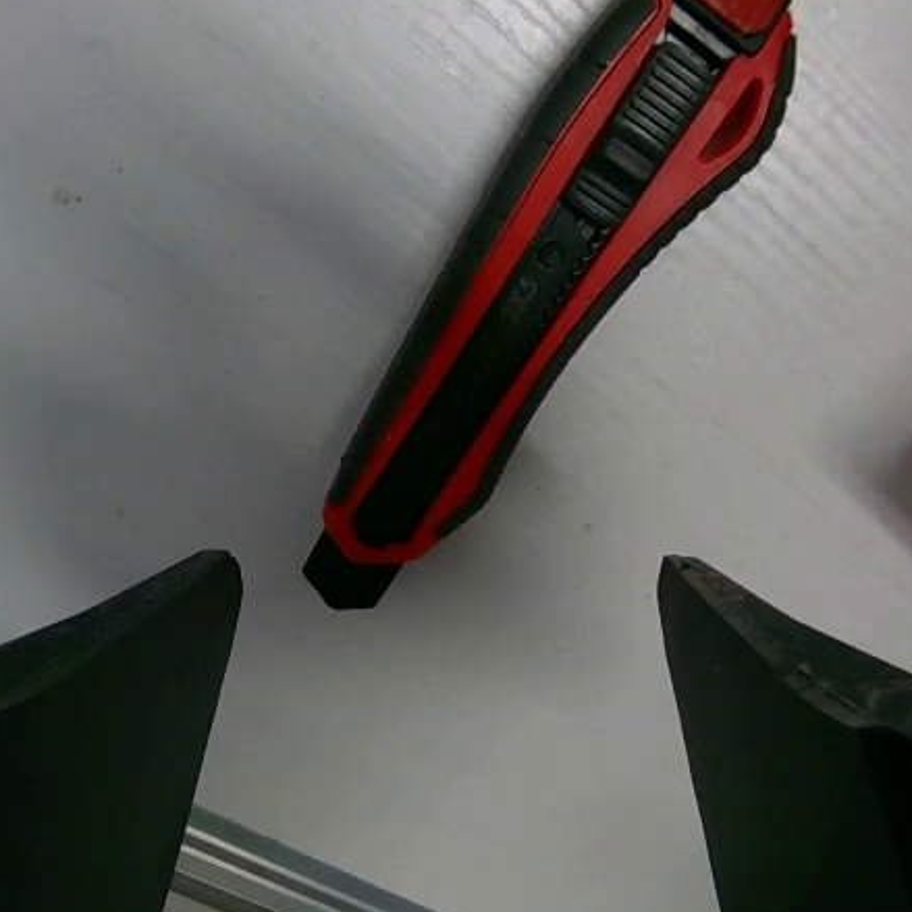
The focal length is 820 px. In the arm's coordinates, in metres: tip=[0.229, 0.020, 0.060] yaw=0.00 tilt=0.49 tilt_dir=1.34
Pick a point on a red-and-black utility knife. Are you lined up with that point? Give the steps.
Red-and-black utility knife: pixel (663, 109)
Spot straight below the gripper: (434, 499)
Error right in the picture ≈ 0.043 m
Error up in the picture ≈ 0.078 m
Picture right, in the arm's axes = (cos(yaw), sin(yaw)) = (cos(0.00), sin(0.00)) = (1.000, 0.000)
Picture up, in the arm's axes = (-sin(yaw), cos(yaw)) = (0.000, 1.000)
Move = error right · picture right + error up · picture up = 0.043 · (1.000, 0.000) + 0.078 · (0.000, 1.000) = (0.043, 0.078) m
Target = tip + move = (0.229, 0.020) + (0.043, 0.078) = (0.272, 0.098) m
Length of the move = √(0.043² + 0.078²) = 0.089 m
Lined up (within 0.02 m)? 0.089 ≥ 0.02, so no
